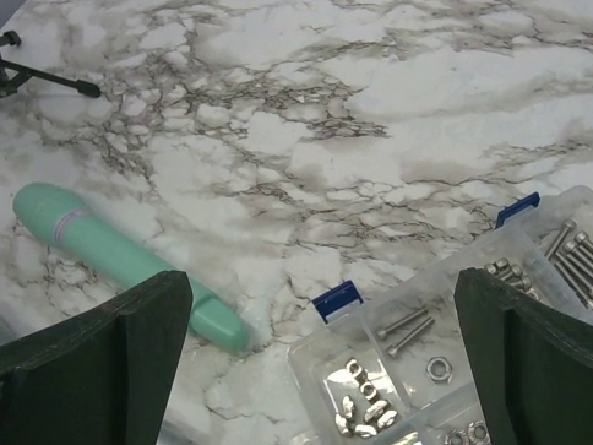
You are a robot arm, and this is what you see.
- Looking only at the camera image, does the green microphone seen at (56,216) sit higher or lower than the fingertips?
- In the camera image, the green microphone seen at (56,216) appears higher than the fingertips.
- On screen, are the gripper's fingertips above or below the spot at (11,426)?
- The gripper's fingertips appear above the spot at (11,426) in the camera image.
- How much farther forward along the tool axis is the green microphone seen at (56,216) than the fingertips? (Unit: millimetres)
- The green microphone seen at (56,216) is 156 millimetres ahead.
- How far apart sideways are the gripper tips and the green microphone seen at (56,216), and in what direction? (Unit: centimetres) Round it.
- Estimate: 21 centimetres to the left.
